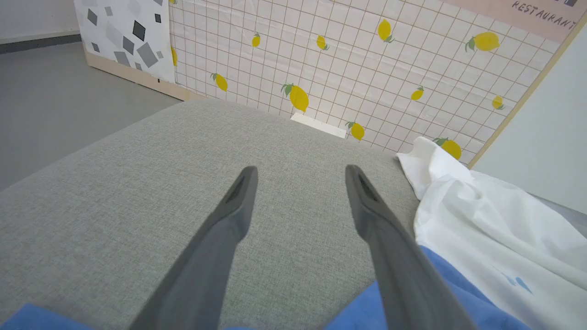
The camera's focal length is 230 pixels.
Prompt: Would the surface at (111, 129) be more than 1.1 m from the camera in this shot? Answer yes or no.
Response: No

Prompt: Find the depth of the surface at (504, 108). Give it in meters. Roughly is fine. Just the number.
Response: 0.69

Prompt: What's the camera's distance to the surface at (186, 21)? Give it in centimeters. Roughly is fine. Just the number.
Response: 86

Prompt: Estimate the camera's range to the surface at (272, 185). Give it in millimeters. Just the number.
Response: 248

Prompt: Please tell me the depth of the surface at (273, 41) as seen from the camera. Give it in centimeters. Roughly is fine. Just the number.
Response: 80

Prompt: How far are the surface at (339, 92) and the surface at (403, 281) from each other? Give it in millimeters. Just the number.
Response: 822

